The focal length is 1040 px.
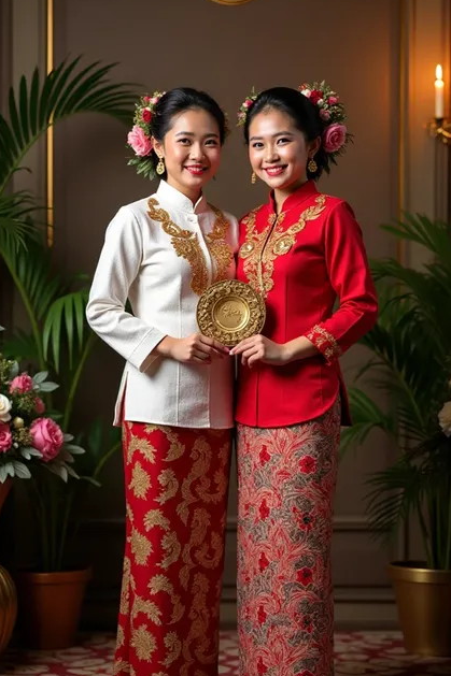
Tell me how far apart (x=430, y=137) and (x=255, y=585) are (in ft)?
7.09

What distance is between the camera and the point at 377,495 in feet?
12.5

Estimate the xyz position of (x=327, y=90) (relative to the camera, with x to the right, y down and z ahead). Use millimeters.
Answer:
(289, -700, 2936)

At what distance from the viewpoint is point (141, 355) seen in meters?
2.75

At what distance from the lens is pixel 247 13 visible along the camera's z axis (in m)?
4.19

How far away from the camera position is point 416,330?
3817 mm

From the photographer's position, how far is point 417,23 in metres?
4.17

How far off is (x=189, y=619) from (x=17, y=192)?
1949 millimetres

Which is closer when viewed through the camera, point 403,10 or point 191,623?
point 191,623

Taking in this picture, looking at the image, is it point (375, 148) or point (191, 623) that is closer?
point (191, 623)

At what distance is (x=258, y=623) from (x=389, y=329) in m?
1.46

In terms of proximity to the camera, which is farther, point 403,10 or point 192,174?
point 403,10

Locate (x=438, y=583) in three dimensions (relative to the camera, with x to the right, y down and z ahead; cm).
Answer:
(76, 88, 370)

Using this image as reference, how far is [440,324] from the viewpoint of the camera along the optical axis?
12.3 feet

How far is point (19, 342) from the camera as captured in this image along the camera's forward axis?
3.92 metres

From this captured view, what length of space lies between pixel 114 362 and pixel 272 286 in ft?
5.09

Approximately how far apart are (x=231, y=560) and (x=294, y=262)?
1838 mm

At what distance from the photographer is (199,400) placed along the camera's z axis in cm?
279

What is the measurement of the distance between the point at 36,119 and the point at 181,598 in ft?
6.52

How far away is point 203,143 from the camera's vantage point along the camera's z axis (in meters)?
2.86

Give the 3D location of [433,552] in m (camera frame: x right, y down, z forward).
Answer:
(0.76, 0.79, 3.79)
